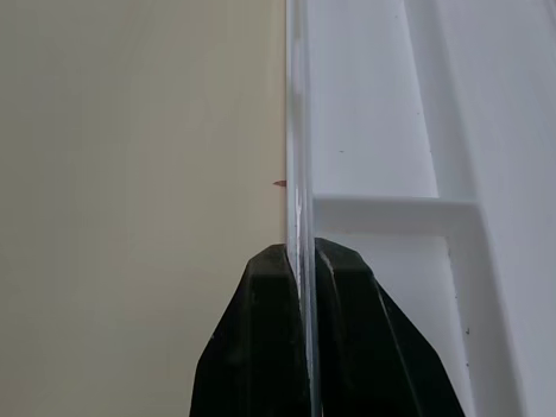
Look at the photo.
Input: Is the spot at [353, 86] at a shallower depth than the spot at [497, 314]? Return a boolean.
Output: false
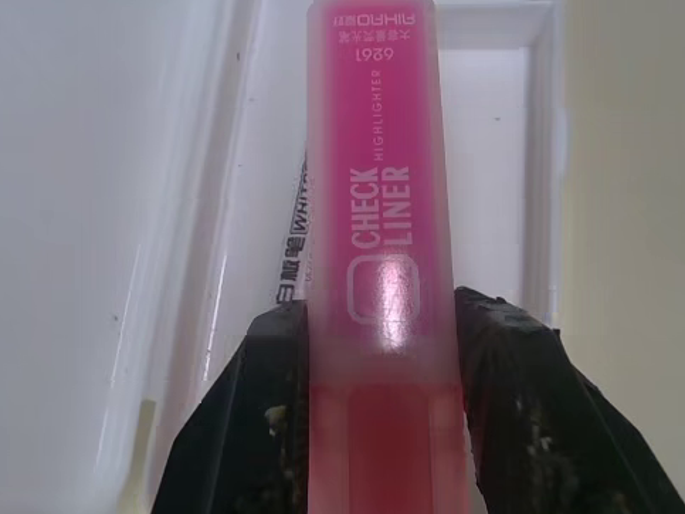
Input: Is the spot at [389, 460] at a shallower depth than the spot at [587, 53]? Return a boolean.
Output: true
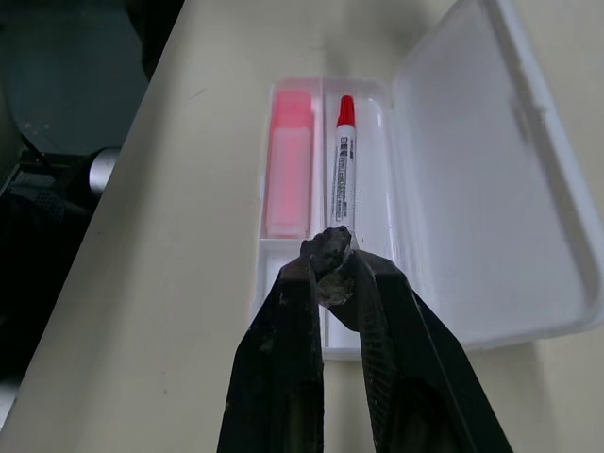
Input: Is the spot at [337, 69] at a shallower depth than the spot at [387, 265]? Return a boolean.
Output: false
